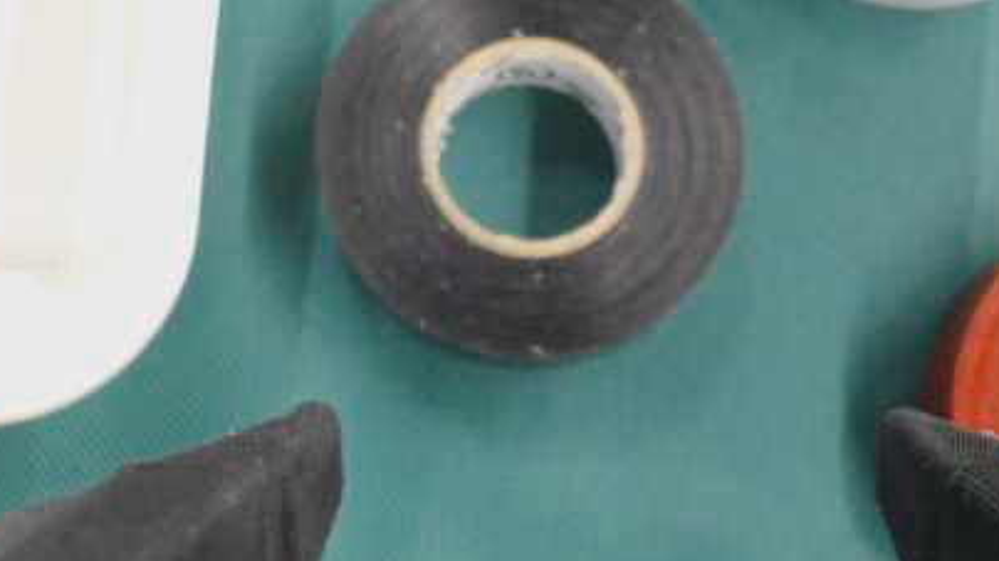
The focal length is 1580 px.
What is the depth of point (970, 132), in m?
0.28
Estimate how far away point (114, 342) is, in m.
0.23
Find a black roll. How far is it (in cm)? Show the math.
Position in the image: (545, 16)
Endpoints: (317, 151), (740, 151)
Size in the image = 740 - 317 = 423 px
Physical size ~ 6.9 cm
Depth = focal length * physical size / size in the image = 1580 * 6.9 / 423 = 25.8 cm
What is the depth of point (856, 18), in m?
0.28
